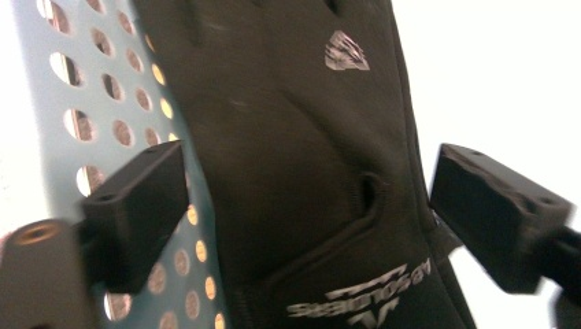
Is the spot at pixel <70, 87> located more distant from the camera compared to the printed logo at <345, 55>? no
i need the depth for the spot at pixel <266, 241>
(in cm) 10.3 cm
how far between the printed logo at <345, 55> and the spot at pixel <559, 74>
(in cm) 9.6 cm
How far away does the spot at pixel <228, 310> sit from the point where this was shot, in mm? 109 mm
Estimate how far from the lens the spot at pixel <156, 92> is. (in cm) 11.8 cm
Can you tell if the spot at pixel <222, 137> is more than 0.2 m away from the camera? no
